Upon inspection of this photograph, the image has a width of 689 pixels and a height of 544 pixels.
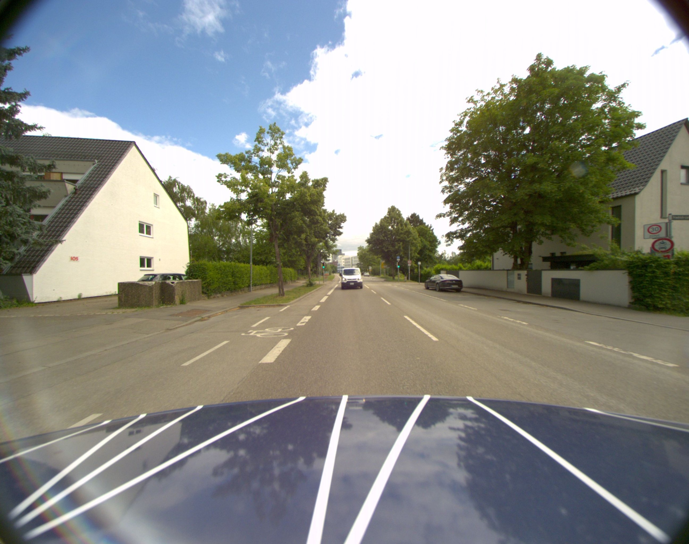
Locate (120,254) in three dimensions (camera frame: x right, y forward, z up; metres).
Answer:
(-15.78, 16.94, 1.42)

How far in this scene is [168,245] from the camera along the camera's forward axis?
73.6 feet

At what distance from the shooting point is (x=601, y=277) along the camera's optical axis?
11102 millimetres

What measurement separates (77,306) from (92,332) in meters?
7.81

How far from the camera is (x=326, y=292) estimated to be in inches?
798

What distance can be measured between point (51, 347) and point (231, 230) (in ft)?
100

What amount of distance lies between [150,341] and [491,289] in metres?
21.7

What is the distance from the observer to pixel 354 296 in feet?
53.5

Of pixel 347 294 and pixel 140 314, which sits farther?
pixel 347 294

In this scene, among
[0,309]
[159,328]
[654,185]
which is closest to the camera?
[159,328]

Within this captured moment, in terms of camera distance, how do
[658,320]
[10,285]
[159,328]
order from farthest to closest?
[10,285]
[658,320]
[159,328]

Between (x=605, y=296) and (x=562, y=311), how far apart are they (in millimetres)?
2561

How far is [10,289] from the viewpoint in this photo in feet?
37.4

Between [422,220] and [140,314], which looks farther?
[422,220]

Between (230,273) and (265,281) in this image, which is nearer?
(230,273)

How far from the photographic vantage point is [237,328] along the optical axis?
7.76 meters

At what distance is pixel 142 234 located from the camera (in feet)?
63.0

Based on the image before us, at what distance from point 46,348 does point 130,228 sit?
16.1 metres

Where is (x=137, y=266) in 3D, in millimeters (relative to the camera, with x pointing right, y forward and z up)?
(-15989, 18605, 628)

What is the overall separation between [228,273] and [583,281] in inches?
774

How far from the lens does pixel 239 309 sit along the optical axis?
1179 cm

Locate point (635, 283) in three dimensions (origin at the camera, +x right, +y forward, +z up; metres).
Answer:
(11.82, 9.87, -0.37)

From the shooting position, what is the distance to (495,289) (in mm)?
19151
